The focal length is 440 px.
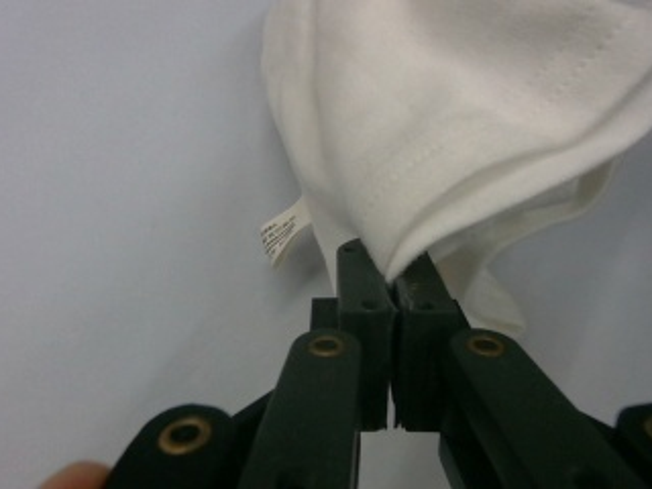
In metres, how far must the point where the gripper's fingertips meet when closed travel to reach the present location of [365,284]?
0.02

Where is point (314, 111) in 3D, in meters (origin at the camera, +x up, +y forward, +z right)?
(0.042, 0.138, -0.003)

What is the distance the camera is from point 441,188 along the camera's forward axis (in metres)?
0.09

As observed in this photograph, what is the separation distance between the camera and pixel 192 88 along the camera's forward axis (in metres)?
0.23

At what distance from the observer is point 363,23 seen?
11.0 cm

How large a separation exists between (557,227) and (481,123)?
0.13 m

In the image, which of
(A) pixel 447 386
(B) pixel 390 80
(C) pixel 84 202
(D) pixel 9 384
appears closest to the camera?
(A) pixel 447 386

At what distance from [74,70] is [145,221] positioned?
110 mm

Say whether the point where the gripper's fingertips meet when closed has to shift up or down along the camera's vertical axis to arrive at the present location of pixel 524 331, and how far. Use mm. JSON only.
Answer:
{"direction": "down", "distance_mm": 27}

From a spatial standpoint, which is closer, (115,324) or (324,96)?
(324,96)

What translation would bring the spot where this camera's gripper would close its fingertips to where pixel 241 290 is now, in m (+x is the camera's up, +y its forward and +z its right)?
(-0.012, 0.066, -0.048)

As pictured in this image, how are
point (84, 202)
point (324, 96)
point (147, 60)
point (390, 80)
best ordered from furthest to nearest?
point (147, 60), point (84, 202), point (324, 96), point (390, 80)

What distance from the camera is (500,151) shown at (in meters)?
0.08

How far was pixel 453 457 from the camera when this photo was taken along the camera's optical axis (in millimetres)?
68

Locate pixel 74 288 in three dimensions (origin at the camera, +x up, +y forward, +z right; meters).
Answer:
(-0.017, 0.178, -0.100)

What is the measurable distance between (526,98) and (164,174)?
167mm

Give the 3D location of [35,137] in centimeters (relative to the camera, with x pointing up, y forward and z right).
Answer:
(5.2, 21.6, -14.0)

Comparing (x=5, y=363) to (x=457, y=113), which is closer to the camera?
(x=457, y=113)

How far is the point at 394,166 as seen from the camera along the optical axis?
0.316 ft

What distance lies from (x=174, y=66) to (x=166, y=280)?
12.7 centimetres

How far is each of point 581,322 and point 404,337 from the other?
0.405 feet

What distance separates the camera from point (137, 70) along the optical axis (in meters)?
0.24

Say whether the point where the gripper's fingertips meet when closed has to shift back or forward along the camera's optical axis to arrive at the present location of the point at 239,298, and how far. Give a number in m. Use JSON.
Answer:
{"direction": "forward", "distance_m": 0.064}

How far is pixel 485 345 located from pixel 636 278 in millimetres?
145

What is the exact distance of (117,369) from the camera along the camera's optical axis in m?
0.16

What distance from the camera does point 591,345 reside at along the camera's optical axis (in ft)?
0.53

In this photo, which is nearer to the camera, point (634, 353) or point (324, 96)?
point (324, 96)
